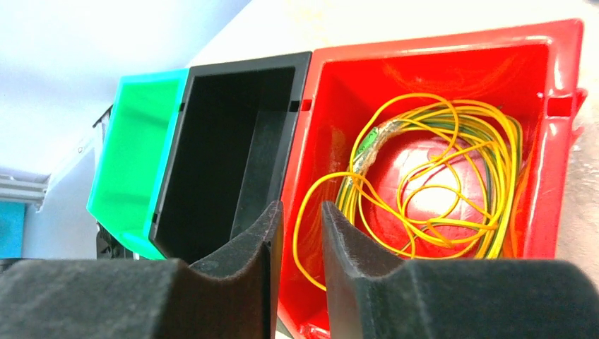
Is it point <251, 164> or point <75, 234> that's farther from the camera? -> point <75, 234>
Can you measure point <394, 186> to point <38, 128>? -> 56.3 centimeters
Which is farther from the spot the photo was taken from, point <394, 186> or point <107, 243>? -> point <107, 243>
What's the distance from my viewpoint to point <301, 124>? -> 17.1 centimeters
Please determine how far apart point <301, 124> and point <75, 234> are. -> 49.3 centimeters
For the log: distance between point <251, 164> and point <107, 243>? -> 24.6 centimeters
